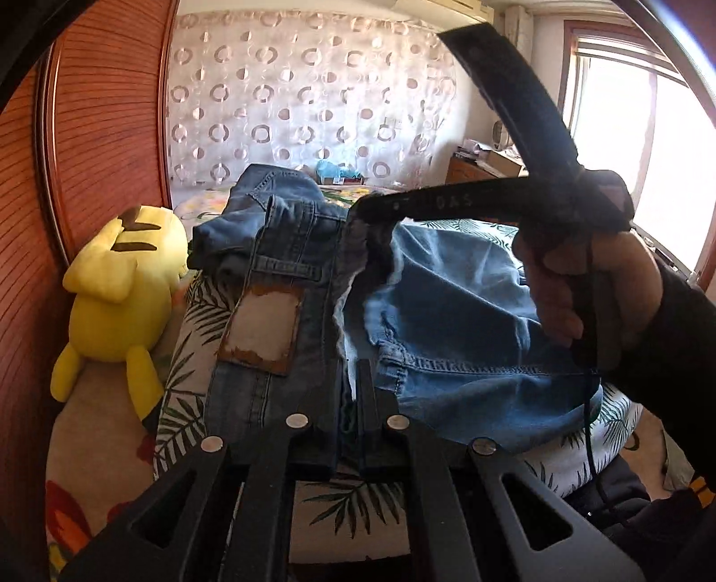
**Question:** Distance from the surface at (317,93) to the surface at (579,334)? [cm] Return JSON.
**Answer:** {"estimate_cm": 214.5}

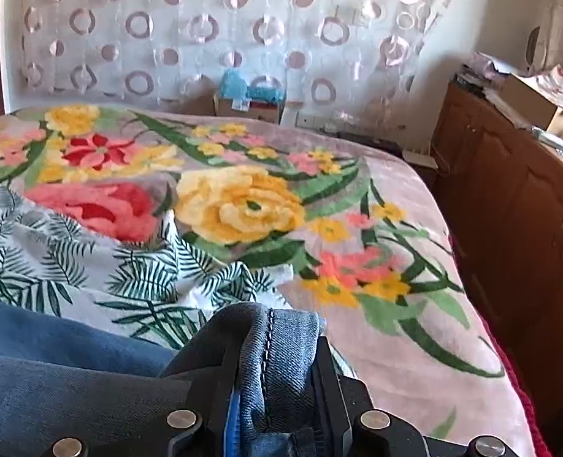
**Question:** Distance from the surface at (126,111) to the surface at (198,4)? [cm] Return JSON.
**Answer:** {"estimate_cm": 77.6}

